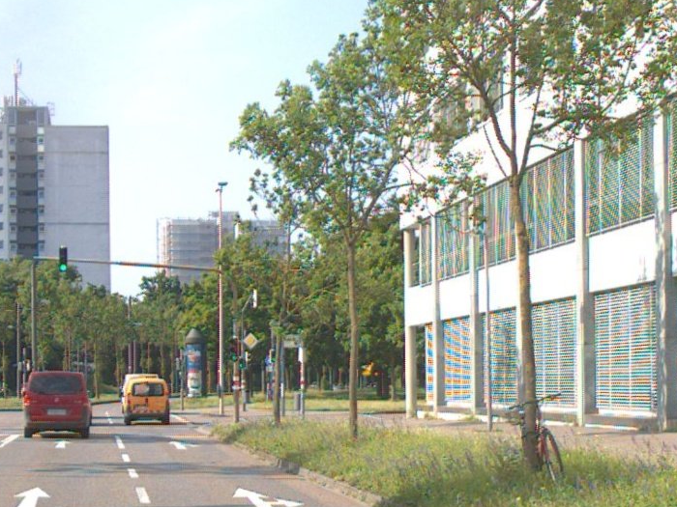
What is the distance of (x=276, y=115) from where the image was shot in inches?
1215

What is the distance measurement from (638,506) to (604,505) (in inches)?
13.8

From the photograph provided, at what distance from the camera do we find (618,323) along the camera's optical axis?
3588 centimetres

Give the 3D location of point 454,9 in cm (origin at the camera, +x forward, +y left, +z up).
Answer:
(1717, -124, 251)

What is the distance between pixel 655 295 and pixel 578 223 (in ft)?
14.8

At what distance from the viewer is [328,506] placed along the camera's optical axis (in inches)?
792

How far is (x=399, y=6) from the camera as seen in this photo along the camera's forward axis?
696 inches

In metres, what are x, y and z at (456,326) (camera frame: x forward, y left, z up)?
(51.78, -3.92, -2.33)

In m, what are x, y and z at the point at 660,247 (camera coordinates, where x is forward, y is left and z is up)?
(32.41, -6.61, 0.10)

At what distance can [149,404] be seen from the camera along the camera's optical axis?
58262mm

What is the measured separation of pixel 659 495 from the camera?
561 inches

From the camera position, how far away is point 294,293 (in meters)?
45.2

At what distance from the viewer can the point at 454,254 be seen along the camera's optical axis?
167 feet

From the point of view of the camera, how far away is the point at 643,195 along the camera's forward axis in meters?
33.8

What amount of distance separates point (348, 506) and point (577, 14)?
6565mm

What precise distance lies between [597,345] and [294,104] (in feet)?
34.8

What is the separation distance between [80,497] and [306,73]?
38.0 ft

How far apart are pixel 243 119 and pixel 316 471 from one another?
24.0 ft
